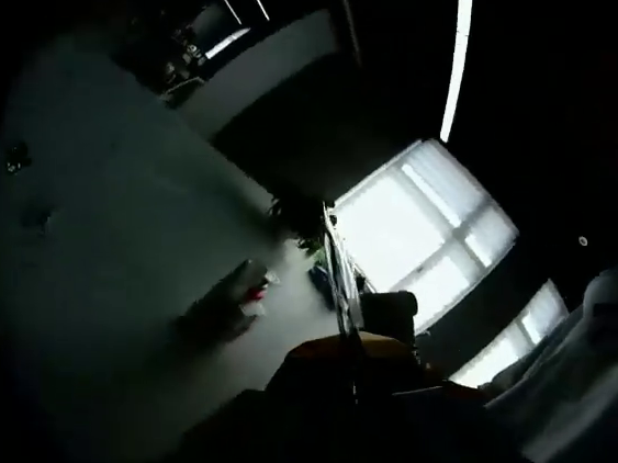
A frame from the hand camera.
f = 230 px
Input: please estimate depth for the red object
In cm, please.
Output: around 33.9 centimeters
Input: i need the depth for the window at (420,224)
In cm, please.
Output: around 260.4 centimeters
